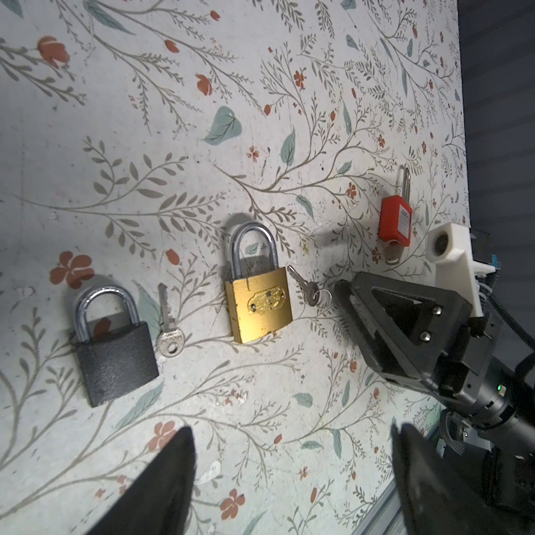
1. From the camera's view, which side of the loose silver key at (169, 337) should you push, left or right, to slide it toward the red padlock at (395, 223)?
left
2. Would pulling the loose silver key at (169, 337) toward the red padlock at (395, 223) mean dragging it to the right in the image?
yes
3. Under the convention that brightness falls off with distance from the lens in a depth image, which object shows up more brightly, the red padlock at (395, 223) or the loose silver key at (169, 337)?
the loose silver key
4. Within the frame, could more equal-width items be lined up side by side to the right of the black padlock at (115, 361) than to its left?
yes
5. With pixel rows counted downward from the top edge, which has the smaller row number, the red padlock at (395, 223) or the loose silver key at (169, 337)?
the red padlock
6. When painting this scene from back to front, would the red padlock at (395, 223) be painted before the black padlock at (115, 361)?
yes
